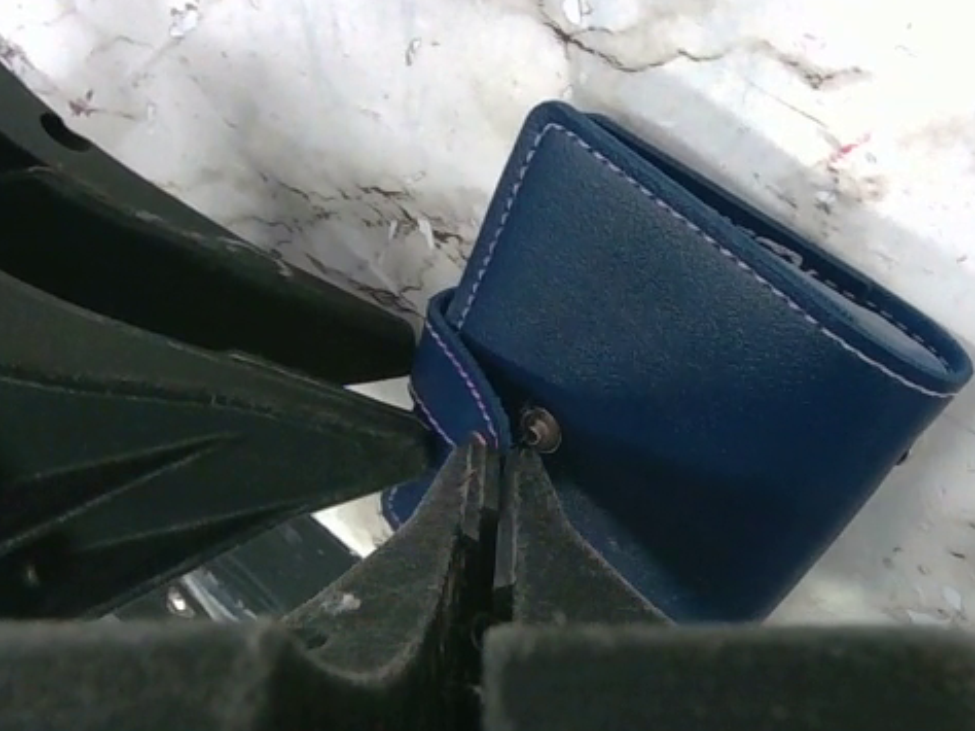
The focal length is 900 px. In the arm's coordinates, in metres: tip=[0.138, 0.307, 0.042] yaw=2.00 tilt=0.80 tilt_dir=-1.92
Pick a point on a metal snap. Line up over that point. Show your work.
Metal snap: pixel (539, 429)
Spot straight below the gripper: (602, 409)
Error right in the image: about 0.002 m
Error up in the image: about 0.005 m, ignoring height (the point only appears below the landing spot because of the viewpoint)
Image right, in the arm's axes = (cos(yaw), sin(yaw)) = (cos(2.00), sin(2.00)) = (-0.416, 0.909)
Image up, in the arm's axes = (-sin(yaw), cos(yaw)) = (-0.909, -0.416)
Move = error right * image right + error up * image up = 0.002 * (-0.416, 0.909) + 0.005 * (-0.909, -0.416) = (-0.005, 0.000) m
Goal = tip + move = (0.138, 0.307) + (-0.005, 0.000) = (0.133, 0.307) m
Length of the move = sqrt((-0.005)^2 + 0.000^2) = 0.005 m
Lined up to begin with (within 0.02 m)? 0.005 < 0.02, so yes
